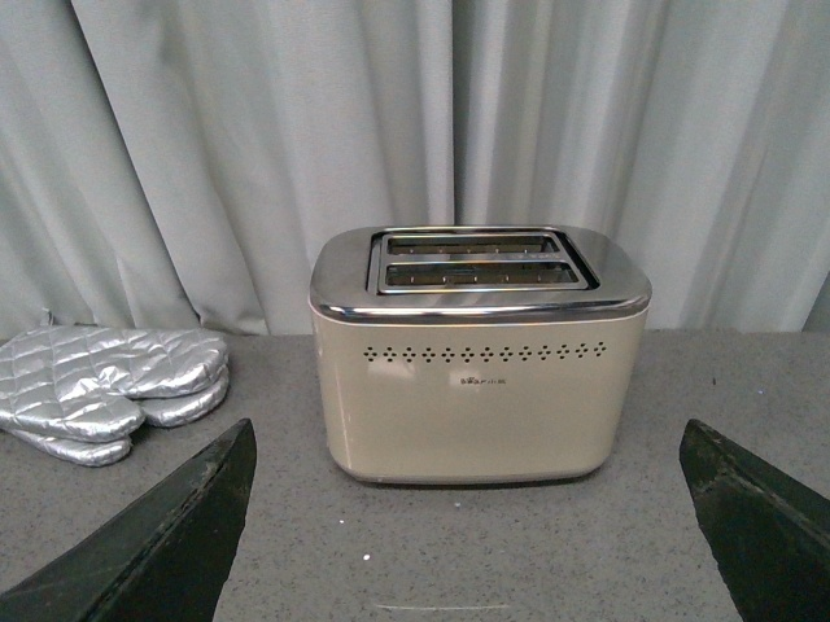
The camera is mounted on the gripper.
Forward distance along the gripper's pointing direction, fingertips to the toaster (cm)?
21.8

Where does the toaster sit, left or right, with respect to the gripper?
right

